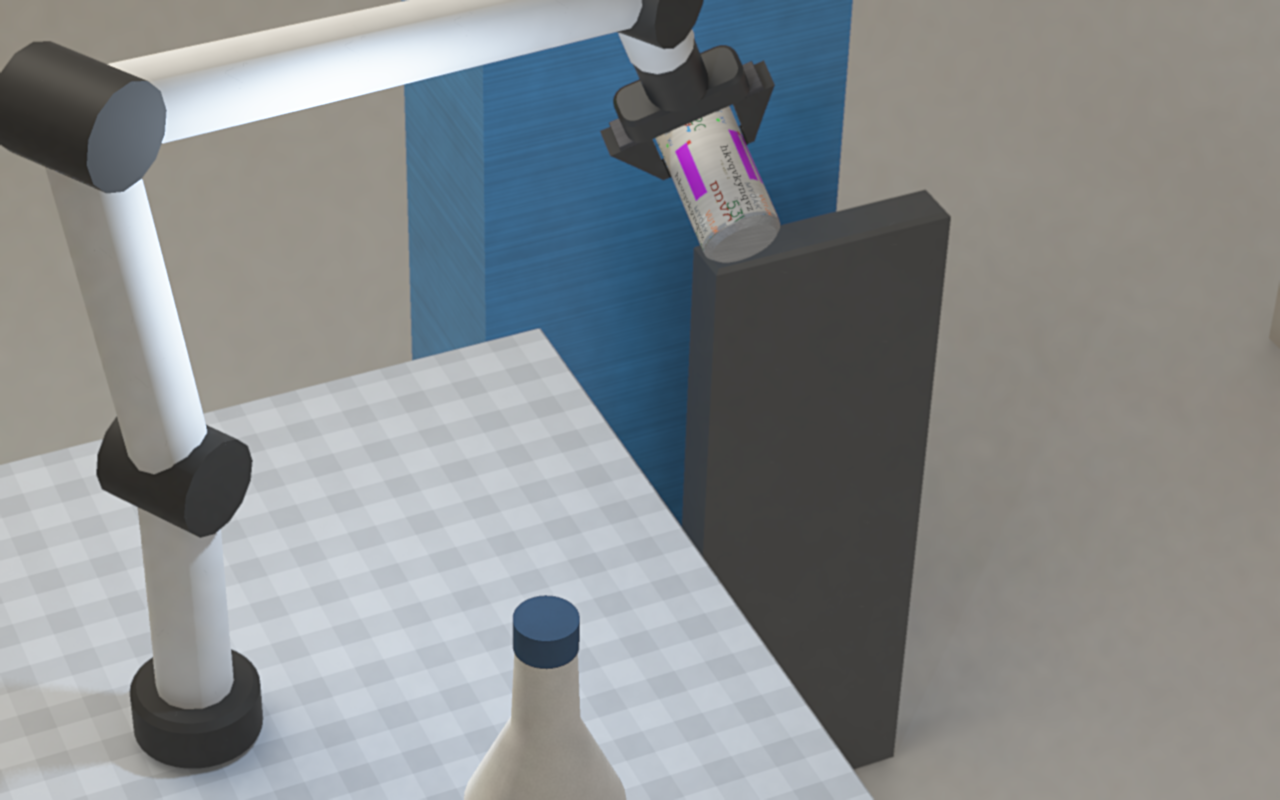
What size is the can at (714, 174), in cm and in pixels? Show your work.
Physical size ~ 9.5 cm
Opposite edges: (692, 122), (749, 256)
Apparent size = sqrt((749 - 692)**2 + (256 - 122)**2) = 146 px
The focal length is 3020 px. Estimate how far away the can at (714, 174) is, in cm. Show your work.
Distance from the camera = focal length * physical size / apparent size = 3020 * 9.5 / 146 = 196.5 cm
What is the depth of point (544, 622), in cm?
133.4
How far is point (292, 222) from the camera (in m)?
3.738
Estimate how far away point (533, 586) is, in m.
1.803
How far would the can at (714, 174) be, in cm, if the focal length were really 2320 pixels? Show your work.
Distance from the camera = focal length * physical size / apparent size = 2320 * 9.5 / 146 = 151.0 cm
